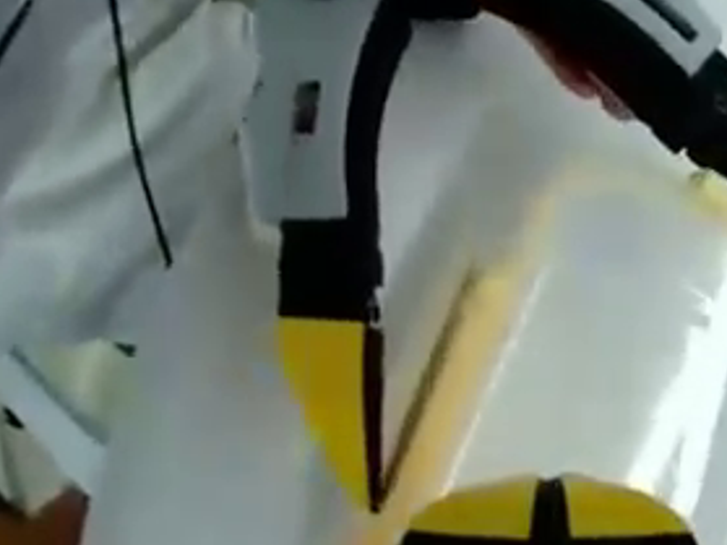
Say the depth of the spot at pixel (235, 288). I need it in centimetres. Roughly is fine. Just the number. 23
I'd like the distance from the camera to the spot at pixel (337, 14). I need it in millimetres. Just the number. 123
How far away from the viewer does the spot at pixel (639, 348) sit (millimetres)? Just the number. 190
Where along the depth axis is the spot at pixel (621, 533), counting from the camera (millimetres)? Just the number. 78
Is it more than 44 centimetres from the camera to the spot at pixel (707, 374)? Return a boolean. False
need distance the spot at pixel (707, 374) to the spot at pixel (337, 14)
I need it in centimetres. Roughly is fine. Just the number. 19
